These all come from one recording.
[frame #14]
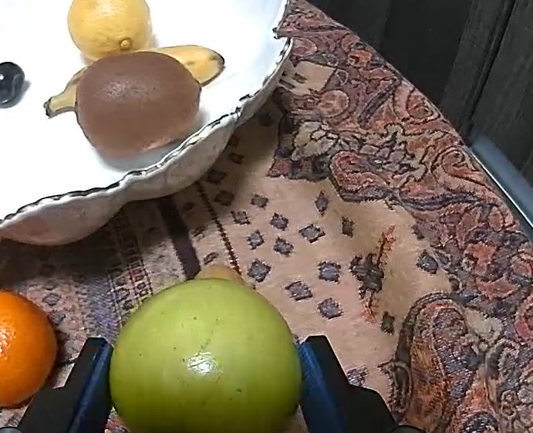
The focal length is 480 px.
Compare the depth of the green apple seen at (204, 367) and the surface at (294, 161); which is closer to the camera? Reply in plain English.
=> The green apple seen at (204, 367) is nearer.
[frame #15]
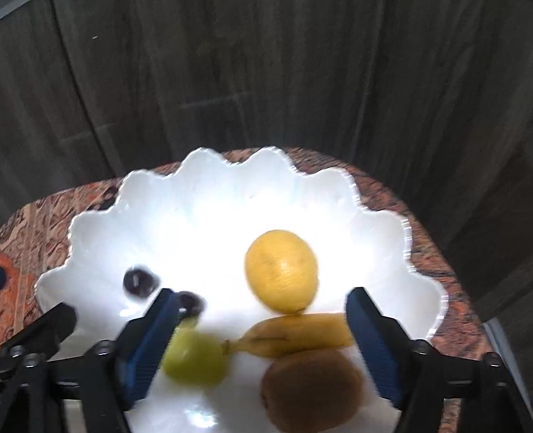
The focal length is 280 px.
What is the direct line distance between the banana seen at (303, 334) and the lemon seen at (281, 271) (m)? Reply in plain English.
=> Approximately 0.046 meters.
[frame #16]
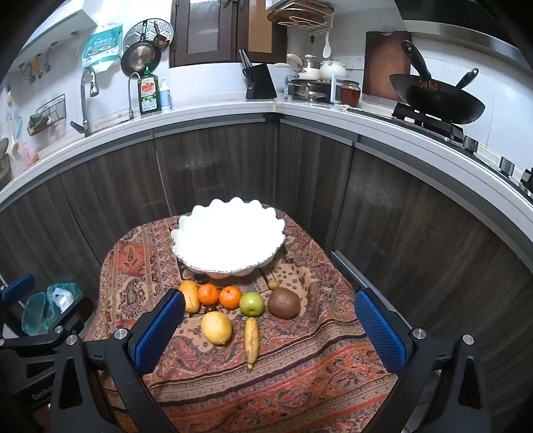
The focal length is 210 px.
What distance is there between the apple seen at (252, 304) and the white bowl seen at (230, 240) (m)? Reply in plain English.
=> Approximately 0.231 meters.
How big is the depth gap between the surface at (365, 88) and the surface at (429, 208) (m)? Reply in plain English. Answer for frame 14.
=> Close to 0.046 meters.
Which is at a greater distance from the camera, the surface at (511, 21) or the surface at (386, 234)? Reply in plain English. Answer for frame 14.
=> The surface at (511, 21) is further.
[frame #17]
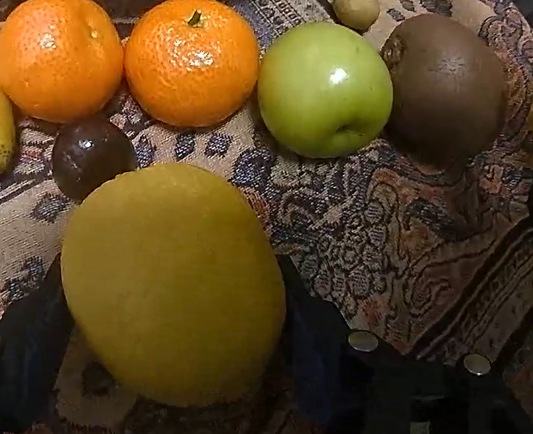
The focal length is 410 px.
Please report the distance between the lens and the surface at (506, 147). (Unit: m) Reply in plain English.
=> 0.189 meters or so.
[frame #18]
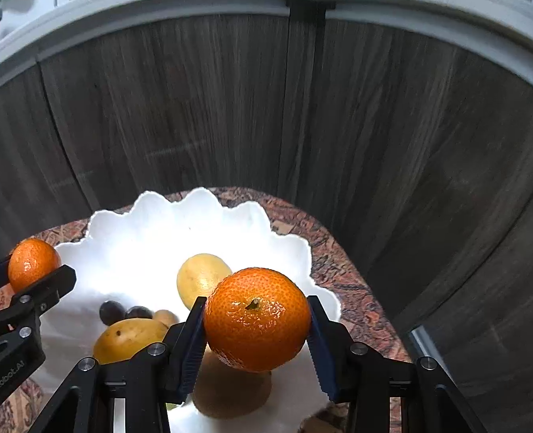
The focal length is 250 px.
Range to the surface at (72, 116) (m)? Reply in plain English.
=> Estimated at 0.274 meters.
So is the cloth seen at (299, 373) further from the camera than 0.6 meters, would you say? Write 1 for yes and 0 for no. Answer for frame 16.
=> 0
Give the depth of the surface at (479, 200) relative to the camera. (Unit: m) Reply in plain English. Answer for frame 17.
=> Maybe 0.179 meters.
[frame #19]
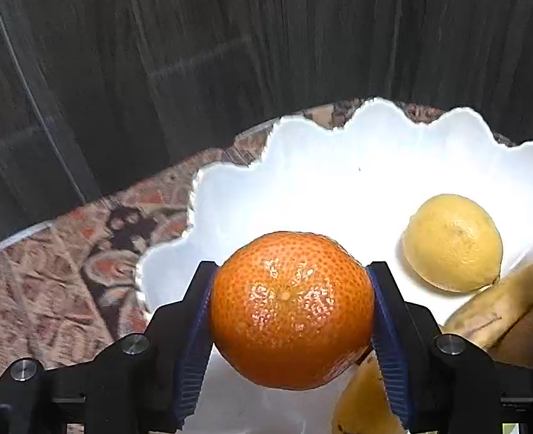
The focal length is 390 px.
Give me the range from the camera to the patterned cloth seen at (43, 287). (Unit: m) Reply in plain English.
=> 0.248 meters from the camera.
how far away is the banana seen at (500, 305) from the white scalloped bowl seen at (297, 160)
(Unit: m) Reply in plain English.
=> approx 0.150 meters
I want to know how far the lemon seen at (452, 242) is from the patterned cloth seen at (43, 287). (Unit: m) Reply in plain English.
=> Roughly 0.269 meters.
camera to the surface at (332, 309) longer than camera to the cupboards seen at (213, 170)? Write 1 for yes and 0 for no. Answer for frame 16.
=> 0
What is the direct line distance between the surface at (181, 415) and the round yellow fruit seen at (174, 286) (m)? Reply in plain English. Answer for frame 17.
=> I get 0.063 meters.
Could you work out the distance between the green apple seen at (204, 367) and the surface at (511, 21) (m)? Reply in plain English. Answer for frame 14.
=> Straight line: 0.307 meters.
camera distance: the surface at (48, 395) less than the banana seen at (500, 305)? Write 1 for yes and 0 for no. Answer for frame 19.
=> 1
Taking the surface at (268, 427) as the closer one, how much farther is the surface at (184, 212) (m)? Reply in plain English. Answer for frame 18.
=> Roughly 0.132 meters farther from the camera.
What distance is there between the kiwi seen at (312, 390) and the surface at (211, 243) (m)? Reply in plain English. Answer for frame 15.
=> My estimate is 0.152 meters.
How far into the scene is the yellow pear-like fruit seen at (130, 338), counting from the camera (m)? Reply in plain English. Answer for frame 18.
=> I'd say 0.150 meters.
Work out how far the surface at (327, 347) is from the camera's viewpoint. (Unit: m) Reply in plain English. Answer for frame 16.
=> Roughly 0.295 meters from the viewpoint.
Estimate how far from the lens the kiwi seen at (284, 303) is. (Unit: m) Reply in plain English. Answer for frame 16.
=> Somewhere near 0.362 meters.
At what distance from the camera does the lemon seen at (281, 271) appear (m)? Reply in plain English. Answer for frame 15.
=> Roughly 0.178 meters.
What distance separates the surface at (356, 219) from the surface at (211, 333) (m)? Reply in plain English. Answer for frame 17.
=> 0.090 meters or so.
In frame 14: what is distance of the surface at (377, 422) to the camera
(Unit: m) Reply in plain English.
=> Somewhere near 0.084 meters.
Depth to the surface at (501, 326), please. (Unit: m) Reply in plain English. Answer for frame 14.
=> About 0.195 meters from the camera.
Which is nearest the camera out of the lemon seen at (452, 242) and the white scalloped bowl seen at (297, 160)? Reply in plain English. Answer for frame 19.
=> The lemon, I think.
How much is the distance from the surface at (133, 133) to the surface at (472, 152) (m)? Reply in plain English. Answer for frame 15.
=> About 0.452 meters.
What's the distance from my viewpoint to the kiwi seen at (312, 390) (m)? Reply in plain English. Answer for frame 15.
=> Roughly 0.130 meters.
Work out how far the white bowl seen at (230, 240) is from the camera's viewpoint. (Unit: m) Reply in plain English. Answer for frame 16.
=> Roughly 0.552 meters from the viewpoint.
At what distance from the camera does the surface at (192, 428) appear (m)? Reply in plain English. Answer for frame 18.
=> That's 0.138 meters.
